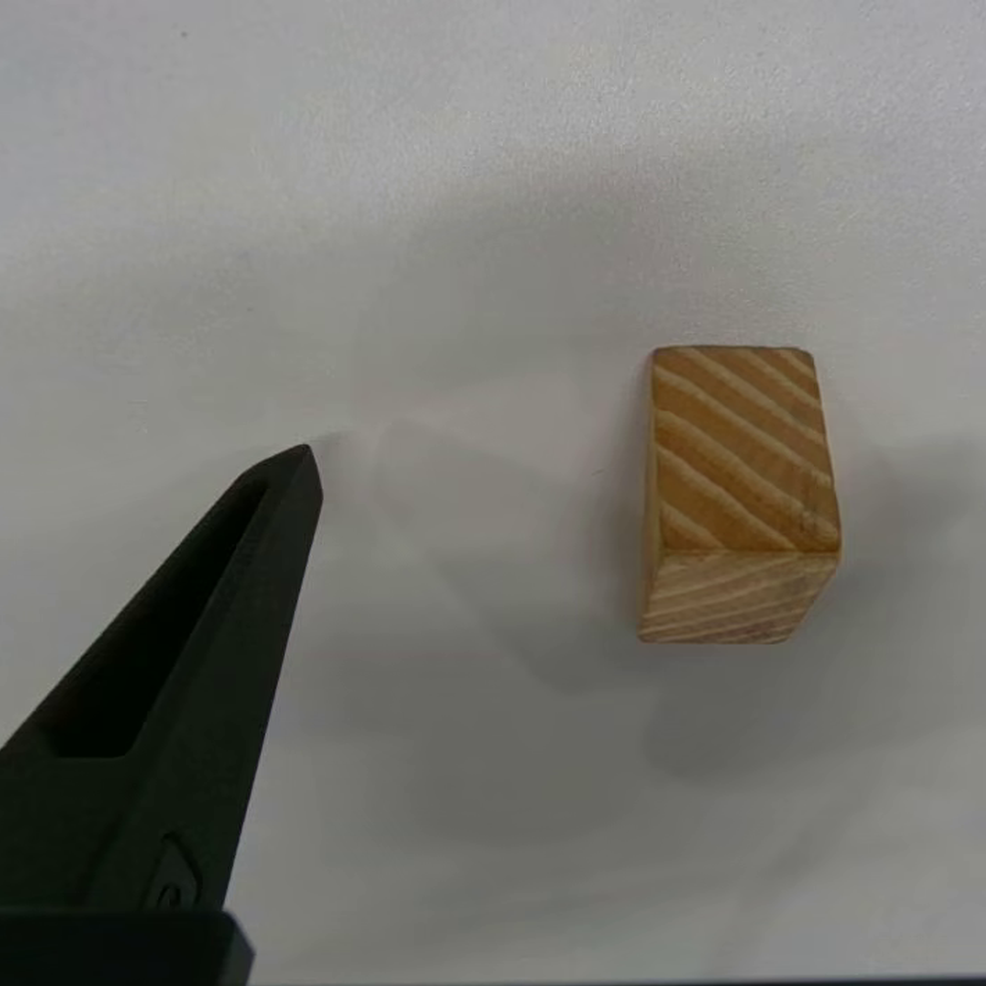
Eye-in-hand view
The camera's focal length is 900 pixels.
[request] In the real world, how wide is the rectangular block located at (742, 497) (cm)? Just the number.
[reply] 2.6
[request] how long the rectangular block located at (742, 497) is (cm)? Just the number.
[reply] 4.6
